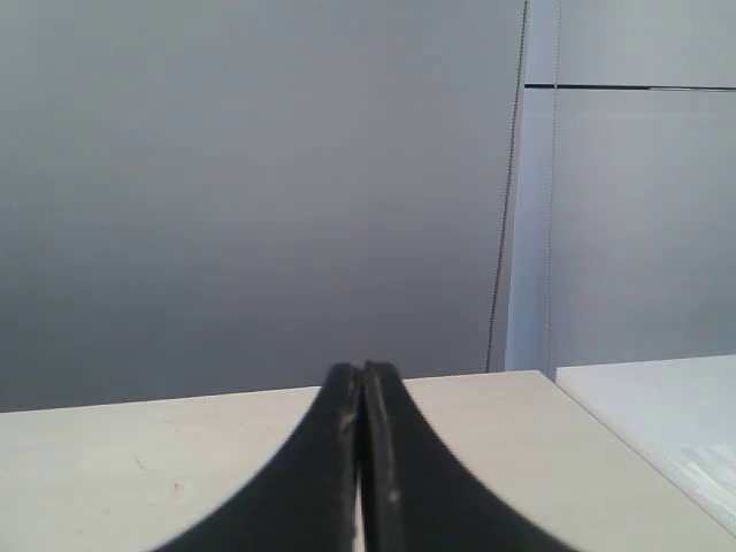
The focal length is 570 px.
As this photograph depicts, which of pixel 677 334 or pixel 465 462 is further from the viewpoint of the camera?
pixel 677 334

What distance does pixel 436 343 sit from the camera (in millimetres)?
1035

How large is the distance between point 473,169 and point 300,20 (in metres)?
0.37

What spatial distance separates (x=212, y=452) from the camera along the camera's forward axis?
0.58 metres

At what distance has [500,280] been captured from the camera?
1023 millimetres

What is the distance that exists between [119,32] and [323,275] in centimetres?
46.9

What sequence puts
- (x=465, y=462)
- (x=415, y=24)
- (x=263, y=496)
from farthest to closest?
(x=415, y=24) > (x=465, y=462) > (x=263, y=496)

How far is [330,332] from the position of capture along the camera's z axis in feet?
3.23

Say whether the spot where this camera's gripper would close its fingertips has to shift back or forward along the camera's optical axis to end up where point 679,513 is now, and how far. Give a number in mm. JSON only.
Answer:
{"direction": "forward", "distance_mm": 352}

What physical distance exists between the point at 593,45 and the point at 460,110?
23.2 cm

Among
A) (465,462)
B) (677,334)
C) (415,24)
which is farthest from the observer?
(677,334)

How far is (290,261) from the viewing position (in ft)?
3.08

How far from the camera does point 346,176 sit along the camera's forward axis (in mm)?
925

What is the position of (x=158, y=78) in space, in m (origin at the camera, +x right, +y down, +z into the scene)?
(-0.303, -0.253, 0.831)

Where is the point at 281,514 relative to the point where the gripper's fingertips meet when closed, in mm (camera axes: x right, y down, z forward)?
(-9, -2, -55)

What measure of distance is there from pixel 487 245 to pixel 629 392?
1.283 feet

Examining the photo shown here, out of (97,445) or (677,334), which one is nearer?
(97,445)

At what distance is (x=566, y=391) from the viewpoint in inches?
27.60

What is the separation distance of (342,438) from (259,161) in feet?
2.75

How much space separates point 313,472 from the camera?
2.99 inches

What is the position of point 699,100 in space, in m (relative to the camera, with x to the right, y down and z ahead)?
(0.555, -0.253, 0.953)

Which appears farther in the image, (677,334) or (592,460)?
(677,334)

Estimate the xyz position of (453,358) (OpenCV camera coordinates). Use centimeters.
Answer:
(16.1, 19.5, 105.0)

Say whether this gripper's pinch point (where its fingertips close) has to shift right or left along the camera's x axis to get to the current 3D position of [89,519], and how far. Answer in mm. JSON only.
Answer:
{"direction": "left", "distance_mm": 232}

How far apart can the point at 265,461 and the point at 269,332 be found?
1.351 feet

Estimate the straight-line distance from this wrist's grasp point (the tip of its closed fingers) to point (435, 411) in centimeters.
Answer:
55.8

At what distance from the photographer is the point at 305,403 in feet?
2.22
